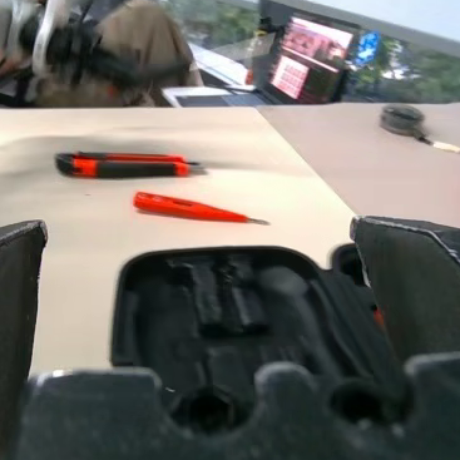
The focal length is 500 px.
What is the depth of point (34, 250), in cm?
9.3
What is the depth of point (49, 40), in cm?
44.7
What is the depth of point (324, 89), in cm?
100.2
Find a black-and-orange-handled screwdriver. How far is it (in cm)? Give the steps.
Position in the image: (157, 204)
Opposite edges: (134, 200), (268, 223)
Size in the image = √((268 − 134)² + (223 − 200)²) = 136 px
True size ≈ 12.3 cm
Distance = focal length × true size / size in the image = 500 × 12.3 / 136 = 45.2 cm
